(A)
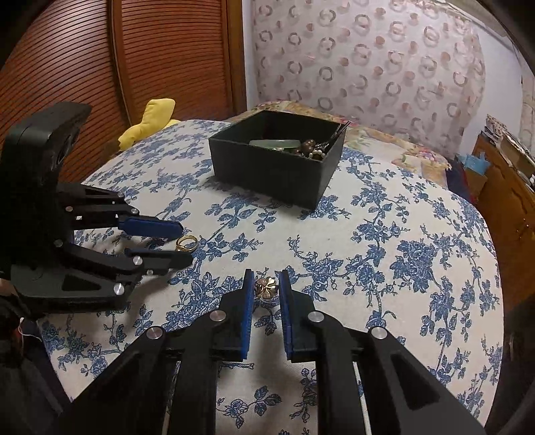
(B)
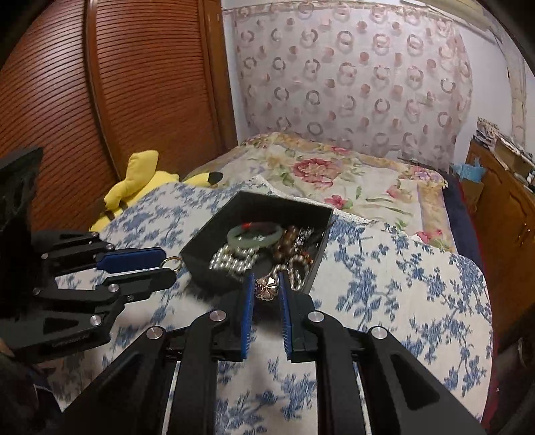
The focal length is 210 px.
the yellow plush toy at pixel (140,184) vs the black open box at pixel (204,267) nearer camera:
black open box
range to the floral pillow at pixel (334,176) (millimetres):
965
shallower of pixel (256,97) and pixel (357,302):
pixel (357,302)
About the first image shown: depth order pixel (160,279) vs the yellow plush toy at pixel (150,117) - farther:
yellow plush toy at pixel (150,117)
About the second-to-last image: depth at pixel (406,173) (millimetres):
261
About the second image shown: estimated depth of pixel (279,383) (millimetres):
144
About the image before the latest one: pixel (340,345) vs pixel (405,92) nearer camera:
pixel (340,345)
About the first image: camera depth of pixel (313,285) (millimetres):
151
